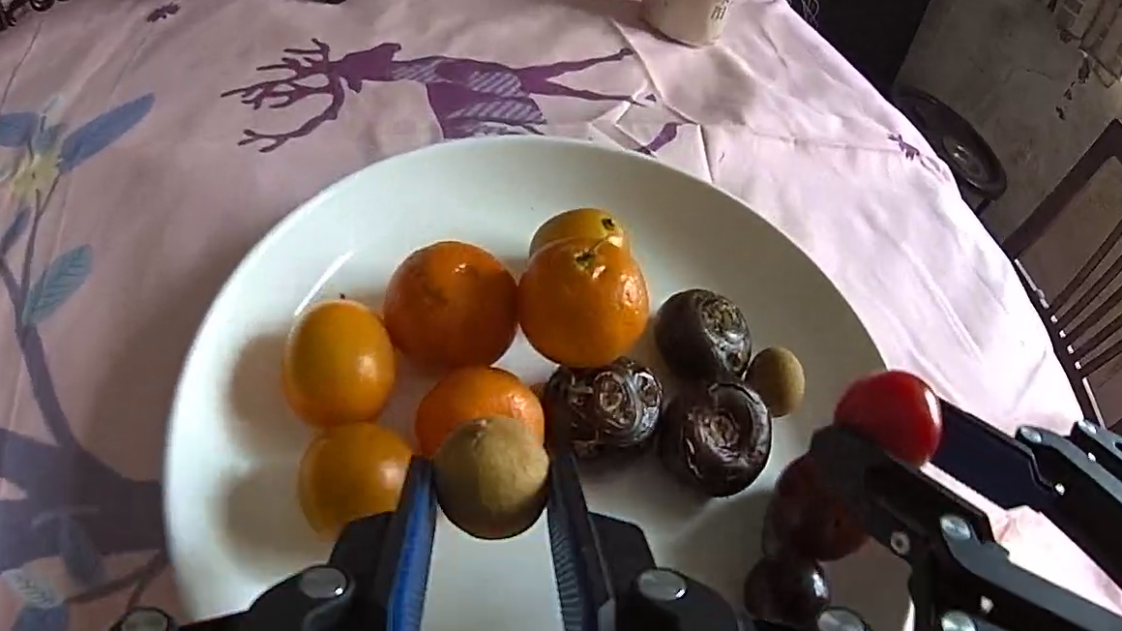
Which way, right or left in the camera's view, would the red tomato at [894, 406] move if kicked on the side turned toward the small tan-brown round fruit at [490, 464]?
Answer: right
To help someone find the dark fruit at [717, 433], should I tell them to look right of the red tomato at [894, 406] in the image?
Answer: no
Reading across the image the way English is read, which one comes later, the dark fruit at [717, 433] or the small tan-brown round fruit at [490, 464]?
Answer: the dark fruit
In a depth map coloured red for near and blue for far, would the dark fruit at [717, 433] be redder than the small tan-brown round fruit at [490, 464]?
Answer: no
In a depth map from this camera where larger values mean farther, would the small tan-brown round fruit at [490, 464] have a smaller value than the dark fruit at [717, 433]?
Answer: yes
